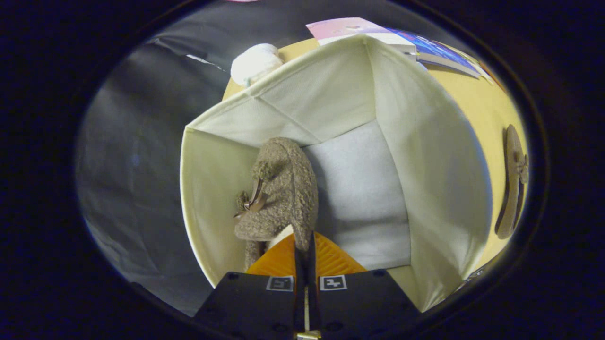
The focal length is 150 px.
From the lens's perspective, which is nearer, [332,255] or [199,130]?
[332,255]

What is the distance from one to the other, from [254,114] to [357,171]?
14.9 cm

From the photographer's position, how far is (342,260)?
0.088m

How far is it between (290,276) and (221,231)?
122mm

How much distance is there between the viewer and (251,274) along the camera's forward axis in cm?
7.2

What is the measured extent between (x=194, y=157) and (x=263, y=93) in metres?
0.111

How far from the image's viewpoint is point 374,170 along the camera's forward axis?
0.620 feet

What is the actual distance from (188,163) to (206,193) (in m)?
0.044

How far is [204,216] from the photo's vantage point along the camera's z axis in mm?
139

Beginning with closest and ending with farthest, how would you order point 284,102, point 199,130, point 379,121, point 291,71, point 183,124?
point 291,71
point 284,102
point 199,130
point 379,121
point 183,124

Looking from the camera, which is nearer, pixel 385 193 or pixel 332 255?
pixel 332 255

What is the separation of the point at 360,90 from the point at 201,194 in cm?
20.7

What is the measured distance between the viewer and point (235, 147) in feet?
0.625

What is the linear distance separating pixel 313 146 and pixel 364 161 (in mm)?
82

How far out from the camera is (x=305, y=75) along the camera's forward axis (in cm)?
9.4

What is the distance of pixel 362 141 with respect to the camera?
0.196m

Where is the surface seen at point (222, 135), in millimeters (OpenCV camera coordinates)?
(-104, -58, 169)

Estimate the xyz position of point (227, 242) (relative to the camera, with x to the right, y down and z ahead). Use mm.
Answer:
(-93, 90, 151)

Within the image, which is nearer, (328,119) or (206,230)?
(206,230)

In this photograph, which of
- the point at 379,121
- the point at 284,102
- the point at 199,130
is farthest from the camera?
the point at 379,121

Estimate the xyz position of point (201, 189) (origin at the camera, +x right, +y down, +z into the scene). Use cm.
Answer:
(-11.6, 1.7, 14.4)

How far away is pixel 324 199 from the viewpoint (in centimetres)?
21.9

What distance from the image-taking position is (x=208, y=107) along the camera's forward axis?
1.739ft
